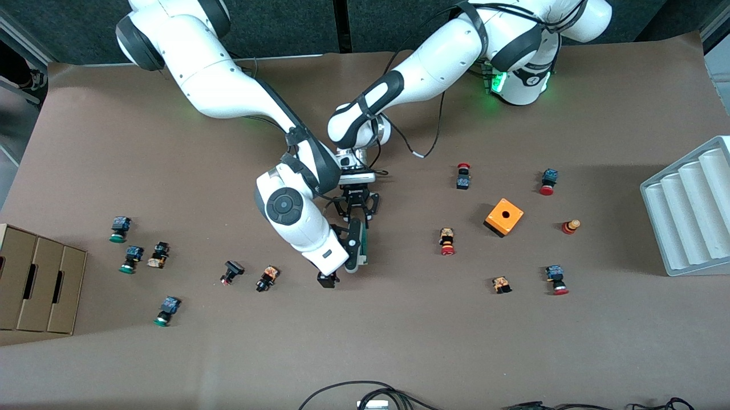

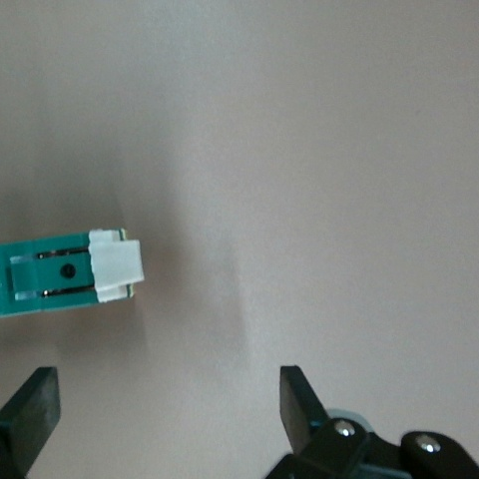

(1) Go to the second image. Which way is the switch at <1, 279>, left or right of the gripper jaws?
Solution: Left.
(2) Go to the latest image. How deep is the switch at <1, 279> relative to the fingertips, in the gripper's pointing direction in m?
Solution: Approx. 0.067 m.
